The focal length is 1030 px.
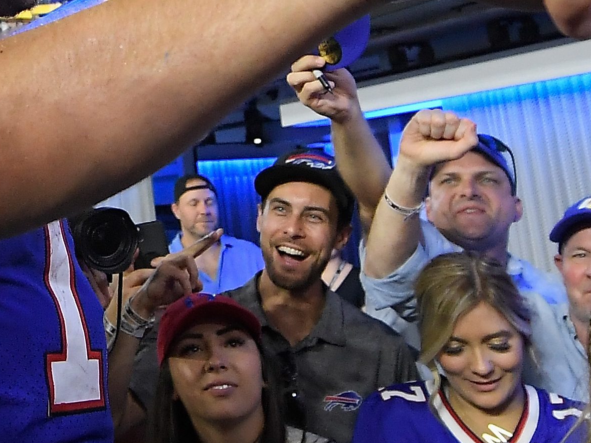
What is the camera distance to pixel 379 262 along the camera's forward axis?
340cm

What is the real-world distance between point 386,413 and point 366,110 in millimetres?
4598

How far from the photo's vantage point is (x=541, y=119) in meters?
6.77

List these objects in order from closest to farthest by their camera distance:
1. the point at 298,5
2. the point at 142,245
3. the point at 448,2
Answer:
the point at 298,5 → the point at 142,245 → the point at 448,2

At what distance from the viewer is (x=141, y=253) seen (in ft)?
11.0

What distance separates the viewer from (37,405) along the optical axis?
3.65 feet

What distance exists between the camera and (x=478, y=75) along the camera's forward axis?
647 centimetres

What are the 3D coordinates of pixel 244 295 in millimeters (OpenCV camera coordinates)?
(-154, 235, 3417)

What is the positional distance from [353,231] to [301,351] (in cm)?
566

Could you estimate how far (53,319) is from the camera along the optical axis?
3.78 ft

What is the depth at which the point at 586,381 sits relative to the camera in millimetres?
3115

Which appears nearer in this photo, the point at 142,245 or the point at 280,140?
the point at 142,245

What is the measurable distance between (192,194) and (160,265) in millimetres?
3082

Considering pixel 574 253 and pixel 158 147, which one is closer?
pixel 158 147

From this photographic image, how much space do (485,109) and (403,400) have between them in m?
4.69

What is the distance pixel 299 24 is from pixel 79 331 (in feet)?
2.21

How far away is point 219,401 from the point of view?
105 inches

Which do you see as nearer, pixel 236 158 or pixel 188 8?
pixel 188 8

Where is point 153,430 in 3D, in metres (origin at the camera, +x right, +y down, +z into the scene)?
(-0.34, 0.52, 2.76)

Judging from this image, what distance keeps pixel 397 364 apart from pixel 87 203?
8.38 feet

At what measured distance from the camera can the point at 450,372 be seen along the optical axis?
2.79m

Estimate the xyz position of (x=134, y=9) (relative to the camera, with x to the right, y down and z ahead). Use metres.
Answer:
(-0.09, -0.13, 0.62)

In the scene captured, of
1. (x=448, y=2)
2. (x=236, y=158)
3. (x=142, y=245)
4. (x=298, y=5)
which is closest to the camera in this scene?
(x=298, y=5)
